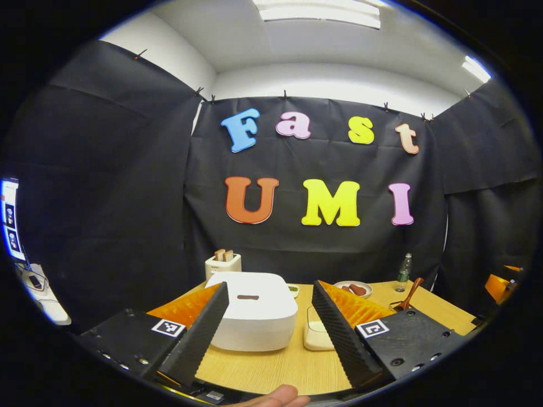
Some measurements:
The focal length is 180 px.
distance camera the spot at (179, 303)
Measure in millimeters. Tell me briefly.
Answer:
The distance from the camera to the spot at (179, 303) is 95 millimeters.
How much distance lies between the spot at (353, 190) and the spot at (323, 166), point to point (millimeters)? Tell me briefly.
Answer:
The spot at (353, 190) and the spot at (323, 166) are 243 millimeters apart.
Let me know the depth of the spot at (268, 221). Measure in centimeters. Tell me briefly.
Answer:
The depth of the spot at (268, 221) is 100.8 centimeters.
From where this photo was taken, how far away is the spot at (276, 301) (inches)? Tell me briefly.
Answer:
Seen from the camera, the spot at (276, 301) lies at a depth of 13.6 inches.
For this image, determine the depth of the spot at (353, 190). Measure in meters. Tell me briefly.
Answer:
From where the picture was taken, the spot at (353, 190) is about 0.992 meters away.
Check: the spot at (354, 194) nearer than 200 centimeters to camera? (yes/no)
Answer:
yes
